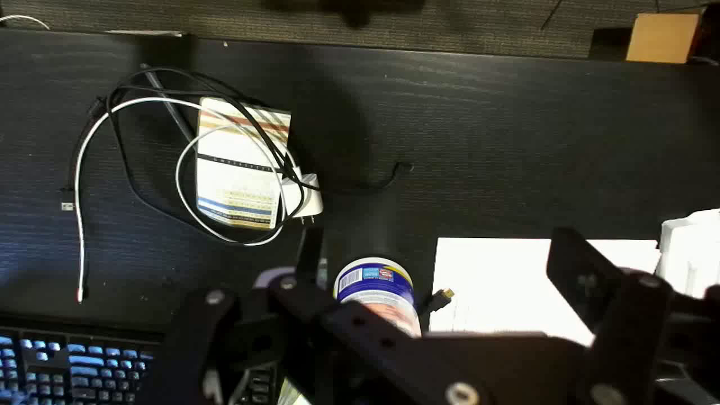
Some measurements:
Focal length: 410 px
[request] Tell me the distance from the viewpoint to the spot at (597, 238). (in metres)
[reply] Approx. 0.528 metres
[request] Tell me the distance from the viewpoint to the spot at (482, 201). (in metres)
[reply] Approx. 0.508 metres
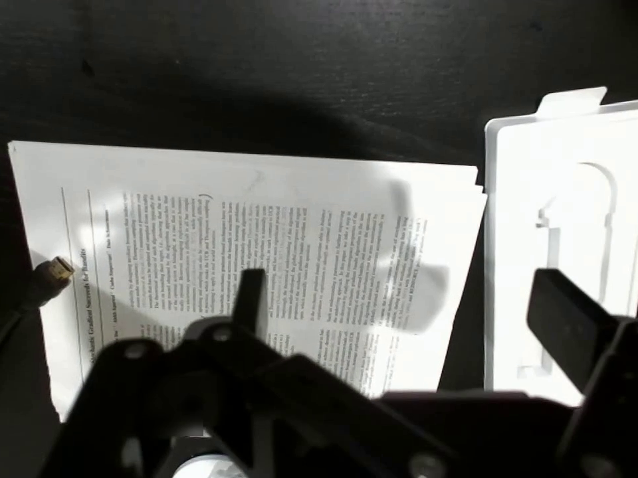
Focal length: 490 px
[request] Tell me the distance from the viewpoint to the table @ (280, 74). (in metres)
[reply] Approx. 0.276 metres
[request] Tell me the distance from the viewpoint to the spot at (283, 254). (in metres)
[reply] Approx. 0.316 metres
